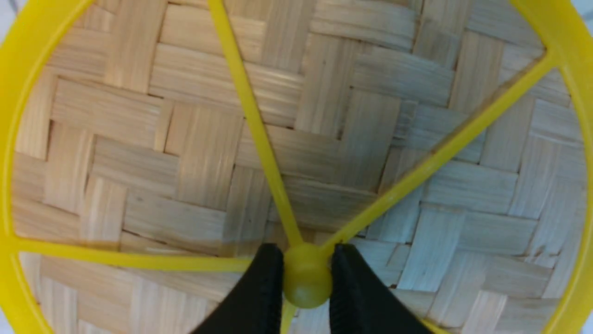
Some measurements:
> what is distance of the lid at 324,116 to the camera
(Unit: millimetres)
120 millimetres
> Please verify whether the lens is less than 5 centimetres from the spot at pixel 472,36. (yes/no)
no
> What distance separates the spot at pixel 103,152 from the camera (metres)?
0.122 metres
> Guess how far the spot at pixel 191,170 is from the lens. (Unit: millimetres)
121 millimetres
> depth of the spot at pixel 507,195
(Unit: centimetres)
12.9 centimetres
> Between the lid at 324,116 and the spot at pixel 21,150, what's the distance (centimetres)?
9.2 centimetres
